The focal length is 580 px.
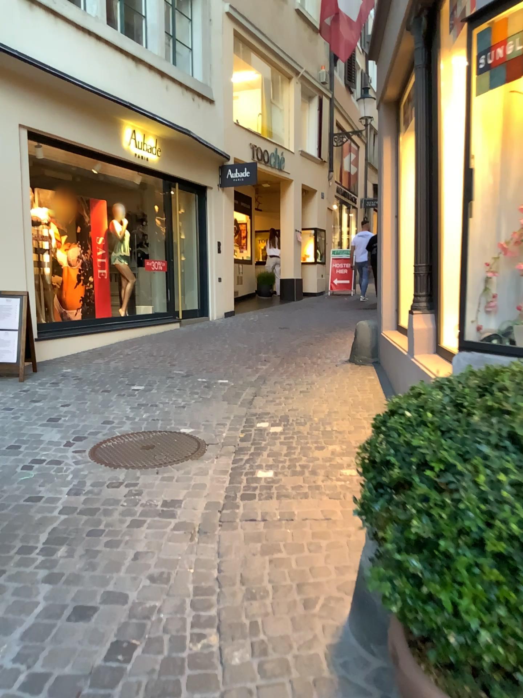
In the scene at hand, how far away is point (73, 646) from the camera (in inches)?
71.9

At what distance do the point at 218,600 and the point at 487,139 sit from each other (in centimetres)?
180

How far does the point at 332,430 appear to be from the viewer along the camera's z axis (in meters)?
3.97

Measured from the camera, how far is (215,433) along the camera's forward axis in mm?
4000

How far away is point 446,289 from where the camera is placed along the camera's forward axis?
3.69 meters

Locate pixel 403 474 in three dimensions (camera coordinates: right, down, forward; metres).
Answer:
(0.23, 0.22, 0.95)

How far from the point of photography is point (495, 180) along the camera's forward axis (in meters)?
1.78

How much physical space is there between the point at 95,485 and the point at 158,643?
1374mm

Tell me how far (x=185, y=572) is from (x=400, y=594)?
5.14ft

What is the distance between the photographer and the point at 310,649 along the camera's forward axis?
1.80m

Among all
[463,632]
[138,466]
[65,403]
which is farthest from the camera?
[65,403]

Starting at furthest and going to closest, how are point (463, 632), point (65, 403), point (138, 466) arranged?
point (65, 403) → point (138, 466) → point (463, 632)

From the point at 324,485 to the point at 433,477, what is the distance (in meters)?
2.25

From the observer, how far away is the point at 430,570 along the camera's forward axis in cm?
84

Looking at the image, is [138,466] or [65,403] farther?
[65,403]

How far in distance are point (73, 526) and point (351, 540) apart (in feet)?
4.07

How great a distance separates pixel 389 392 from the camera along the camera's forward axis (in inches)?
193

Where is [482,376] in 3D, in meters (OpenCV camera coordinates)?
(0.44, 0.07, 1.16)

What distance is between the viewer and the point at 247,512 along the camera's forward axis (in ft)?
9.13

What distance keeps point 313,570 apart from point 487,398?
146 cm

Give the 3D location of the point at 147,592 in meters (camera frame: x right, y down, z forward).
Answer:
(-0.42, 0.92, 2.13)
